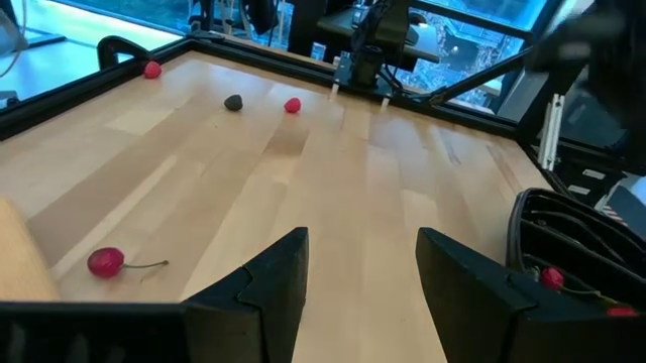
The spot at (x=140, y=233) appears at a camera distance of 28.0 cm.
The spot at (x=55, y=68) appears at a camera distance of 226.5 cm.
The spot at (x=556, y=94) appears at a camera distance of 61.8 cm.
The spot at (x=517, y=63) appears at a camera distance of 60.1 cm.
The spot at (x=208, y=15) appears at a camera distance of 205.2 cm.
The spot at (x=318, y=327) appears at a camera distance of 25.0 cm.
